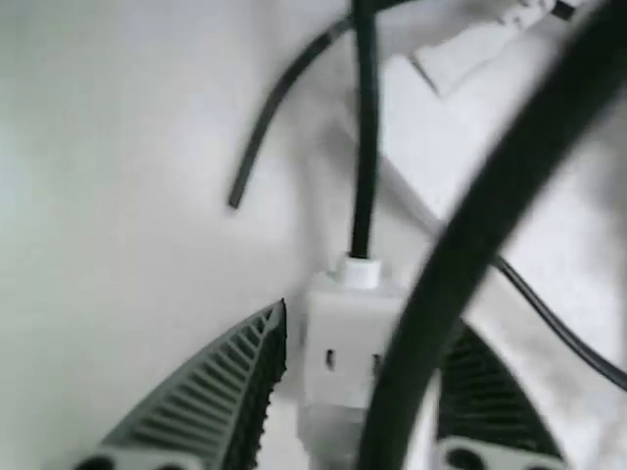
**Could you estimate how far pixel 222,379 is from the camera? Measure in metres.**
Around 0.096 m

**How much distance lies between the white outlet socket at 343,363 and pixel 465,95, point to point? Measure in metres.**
Around 0.091 m

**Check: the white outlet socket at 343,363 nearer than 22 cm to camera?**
Yes

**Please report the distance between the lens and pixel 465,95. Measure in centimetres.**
Around 14.0 cm

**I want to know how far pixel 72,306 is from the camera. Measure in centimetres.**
Around 16.8 cm

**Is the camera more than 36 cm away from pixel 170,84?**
No

